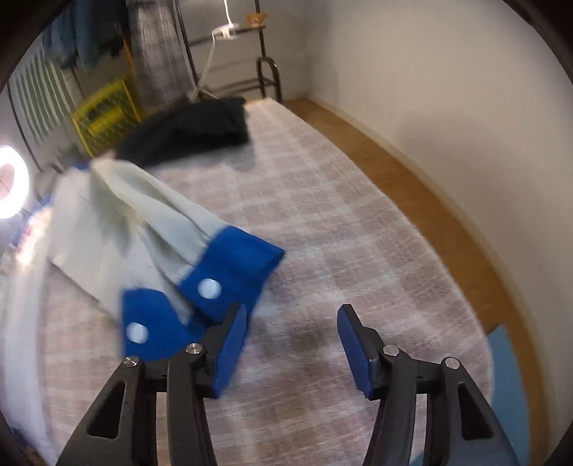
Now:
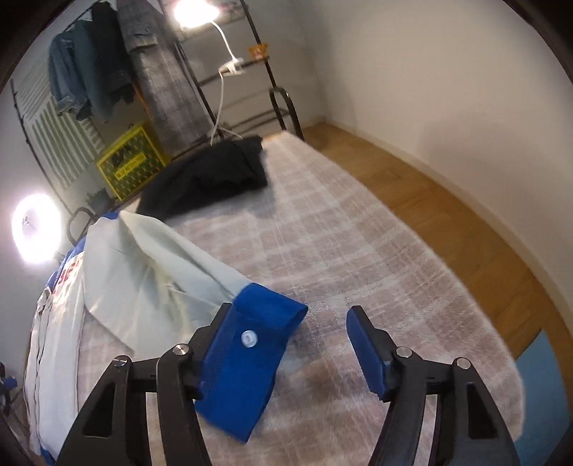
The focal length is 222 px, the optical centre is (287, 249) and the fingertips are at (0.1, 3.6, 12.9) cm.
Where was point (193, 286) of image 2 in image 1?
[168, 228]
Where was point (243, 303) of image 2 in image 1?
[218, 244]
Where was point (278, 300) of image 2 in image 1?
[255, 242]
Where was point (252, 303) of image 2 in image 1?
[228, 244]
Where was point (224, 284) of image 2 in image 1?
[200, 224]
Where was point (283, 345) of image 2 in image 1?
[258, 288]
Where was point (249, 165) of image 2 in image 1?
[233, 120]
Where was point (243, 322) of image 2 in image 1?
[215, 265]
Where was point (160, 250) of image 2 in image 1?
[135, 194]
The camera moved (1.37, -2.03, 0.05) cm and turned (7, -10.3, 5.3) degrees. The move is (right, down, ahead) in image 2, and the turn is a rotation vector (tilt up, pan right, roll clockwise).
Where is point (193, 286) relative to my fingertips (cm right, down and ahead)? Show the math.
In image 1: (168, 228)
Lens distortion: too large to triangulate
Depth ≈ 17.0 cm
Right of the camera ≈ -7.8 cm
Down from the camera ≈ 3.1 cm
Offset = (right, down, depth) - fingertips = (-7.8, 3.1, 17.0) - (0.1, 3.6, 12.9) = (-7.9, -0.5, 4.1) cm
Would closing now pinch that exact spot? no
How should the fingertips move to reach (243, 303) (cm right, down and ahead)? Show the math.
In image 1: (218, 244)
Lens distortion: small
Corrected for the turn = (218, 244) rotated by (-7, 10.3, -5.3) degrees = (261, 275)
Disparity in y = 275 - 303 = -28 px
Pixels from centre = 275 - 249 = 26 px
Depth = (focal length × move down - pixels from centre × move ahead) / disparity = (222 × (-2.03) - 26 × 0.05) / (-28) = (-450.66 - 1.3) / (-28) = -451.96 / (-28) = 16.1 cm
Right of the camera ≈ -3.3 cm
Down from the camera ≈ 4.1 cm
Offset = (right, down, depth) - fingertips = (-3.3, 4.1, 16.1) - (0.1, 3.6, 12.9) = (-3.4, 0.5, 3.2) cm
Would closing now pinch that exact spot? no
